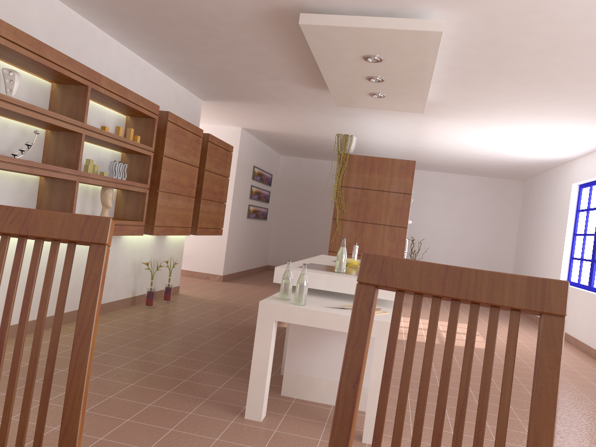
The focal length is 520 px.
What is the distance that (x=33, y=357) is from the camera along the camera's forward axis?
0.98 metres

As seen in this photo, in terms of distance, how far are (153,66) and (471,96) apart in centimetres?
318

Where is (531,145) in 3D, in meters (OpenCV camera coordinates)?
(3.08, -1.03, 6.83)

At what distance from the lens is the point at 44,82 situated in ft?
12.0

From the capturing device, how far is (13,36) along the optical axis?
294cm

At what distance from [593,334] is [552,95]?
3.03 m

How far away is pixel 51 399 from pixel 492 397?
297 centimetres

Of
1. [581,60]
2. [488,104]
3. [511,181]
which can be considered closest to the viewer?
[581,60]

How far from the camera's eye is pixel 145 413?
8.91 ft

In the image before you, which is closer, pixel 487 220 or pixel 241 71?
pixel 241 71

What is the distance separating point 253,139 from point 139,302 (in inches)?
167

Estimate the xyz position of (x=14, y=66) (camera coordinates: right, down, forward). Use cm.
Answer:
(-185, -103, 336)

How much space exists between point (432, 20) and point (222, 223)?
430cm

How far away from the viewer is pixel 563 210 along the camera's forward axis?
764cm

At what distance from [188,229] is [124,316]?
1.24 metres

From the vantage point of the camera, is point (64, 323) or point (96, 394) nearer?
point (96, 394)

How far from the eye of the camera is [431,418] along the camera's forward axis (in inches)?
126

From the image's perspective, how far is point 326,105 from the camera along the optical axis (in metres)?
6.03

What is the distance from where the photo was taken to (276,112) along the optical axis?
675cm

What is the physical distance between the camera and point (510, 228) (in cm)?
1034

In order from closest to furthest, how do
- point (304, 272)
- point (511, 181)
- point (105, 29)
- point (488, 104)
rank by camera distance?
point (304, 272)
point (105, 29)
point (488, 104)
point (511, 181)

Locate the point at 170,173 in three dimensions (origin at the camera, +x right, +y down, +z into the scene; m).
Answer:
(-1.27, -0.49, 5.13)

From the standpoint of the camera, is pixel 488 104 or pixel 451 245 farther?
pixel 451 245
